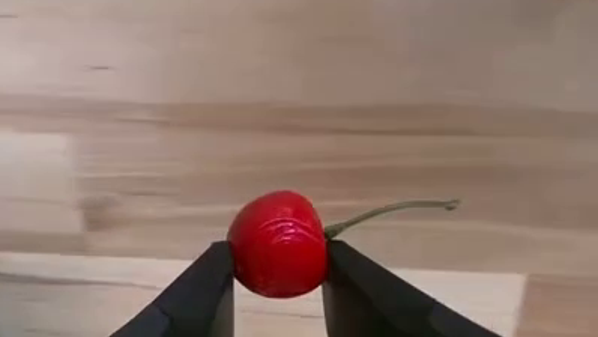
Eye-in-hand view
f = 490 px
The depth of the small red cherry near 275,244 is 10 centimeters.
Relative to the camera, the point at 29,66 sits at a depth of 14 centimeters.
The camera is separated from the point at 214,146 by 15 centimeters.
The nearer to the camera, of the point at 205,41 and the point at 111,285, is the point at 205,41.
Checking the point at 146,312 against the point at 322,205, the one with less depth is the point at 146,312.
